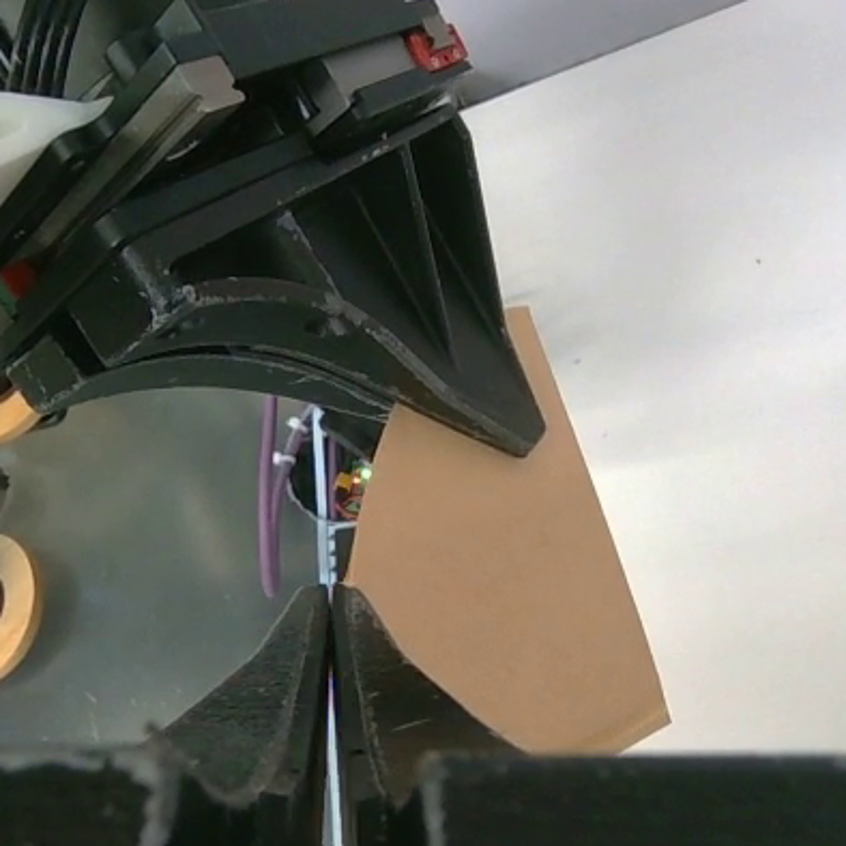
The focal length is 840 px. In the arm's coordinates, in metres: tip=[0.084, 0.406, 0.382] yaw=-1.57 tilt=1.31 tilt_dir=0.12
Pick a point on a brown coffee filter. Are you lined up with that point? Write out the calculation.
Brown coffee filter: at (499, 565)
Spot straight below the gripper: (609, 769)
Error right in the image: about 0.018 m, after correcting for the viewing angle (in raw pixels, the point is left of the landing spot)
Error up in the image: about 0.021 m
Image right, in the arm's axes = (cos(yaw), sin(yaw)) = (cos(-1.57), sin(-1.57)) = (0.001, -1.000)
Image up, in the arm's axes = (-sin(yaw), cos(yaw)) = (1.000, 0.001)
Move = error right * image right + error up * image up = 0.018 * (0.001, -1.000) + 0.021 * (1.000, 0.001) = (0.021, -0.018) m
New position = tip + move = (0.084, 0.406) + (0.021, -0.018) = (0.105, 0.388) m
Distance to move = sqrt(0.021^2 + (-0.018)^2) = 0.028 m
Lined up (within 0.02 m)? 0.028 >= 0.02, so no
